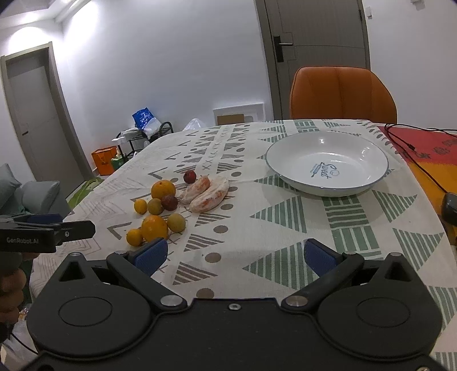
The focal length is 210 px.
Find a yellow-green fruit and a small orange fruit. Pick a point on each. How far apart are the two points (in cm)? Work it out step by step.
Yellow-green fruit: pixel (176, 223), depth ≈ 27.7 cm
Small orange fruit: pixel (154, 227), depth ≈ 25.9 cm
Gap across the image ≈ 2.6 cm
Depth gap = 27.7 − 25.9 = 1.8 cm
Straight-line distance = √(gap across the image² + depth gap²) = √(2.6² + 1.8²) = 3.2 cm
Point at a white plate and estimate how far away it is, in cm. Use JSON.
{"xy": [330, 164], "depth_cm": 35.6}
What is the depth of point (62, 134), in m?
2.005
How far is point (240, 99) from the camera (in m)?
1.746
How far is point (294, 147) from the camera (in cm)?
39.2
